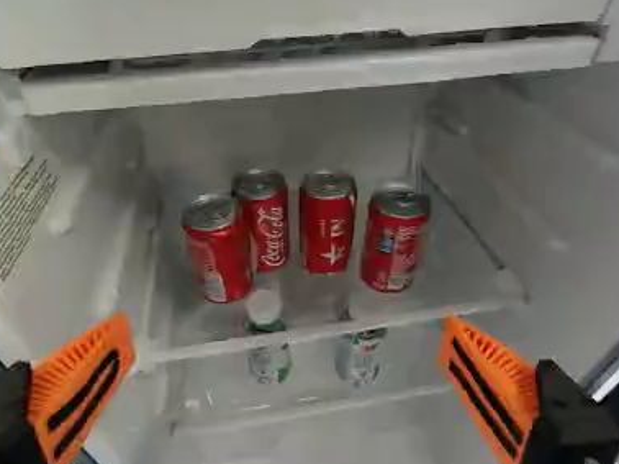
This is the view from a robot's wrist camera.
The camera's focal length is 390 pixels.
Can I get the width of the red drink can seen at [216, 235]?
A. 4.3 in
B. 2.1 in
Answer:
B. 2.1 in
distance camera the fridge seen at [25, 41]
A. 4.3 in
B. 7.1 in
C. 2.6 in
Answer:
B. 7.1 in
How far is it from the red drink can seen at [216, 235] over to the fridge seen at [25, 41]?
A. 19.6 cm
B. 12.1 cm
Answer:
A. 19.6 cm
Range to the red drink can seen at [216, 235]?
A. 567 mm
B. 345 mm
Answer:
B. 345 mm
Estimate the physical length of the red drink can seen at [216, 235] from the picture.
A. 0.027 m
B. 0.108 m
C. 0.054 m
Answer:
B. 0.108 m
